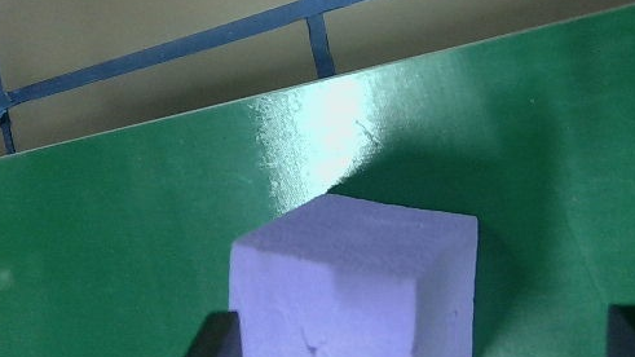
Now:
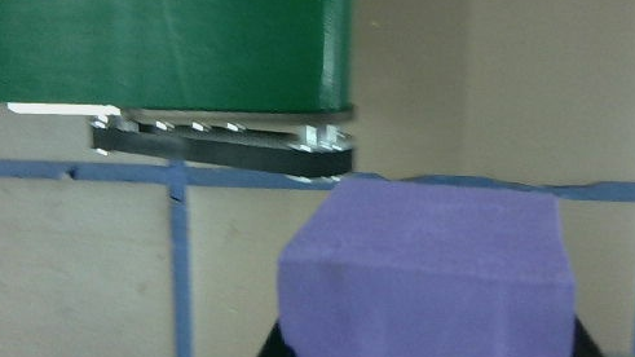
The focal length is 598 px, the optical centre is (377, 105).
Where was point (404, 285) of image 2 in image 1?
moved
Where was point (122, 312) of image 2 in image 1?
out of view
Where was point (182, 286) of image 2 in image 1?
out of view
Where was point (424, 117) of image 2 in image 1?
out of view
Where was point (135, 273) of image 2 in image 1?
out of view
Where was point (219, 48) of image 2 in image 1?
out of view
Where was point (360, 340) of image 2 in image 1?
moved
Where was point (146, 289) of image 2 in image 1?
out of view
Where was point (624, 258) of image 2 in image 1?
out of view
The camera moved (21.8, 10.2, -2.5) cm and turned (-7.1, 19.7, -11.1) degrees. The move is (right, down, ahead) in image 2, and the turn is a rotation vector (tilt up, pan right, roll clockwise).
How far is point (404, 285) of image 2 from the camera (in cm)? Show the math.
In image 1: it moved, so can't triangulate
Depth by eye ≈ 12.0 cm
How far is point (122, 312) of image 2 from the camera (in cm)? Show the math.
In image 1: out of view, so can't triangulate
Depth by eye ≈ 32.8 cm
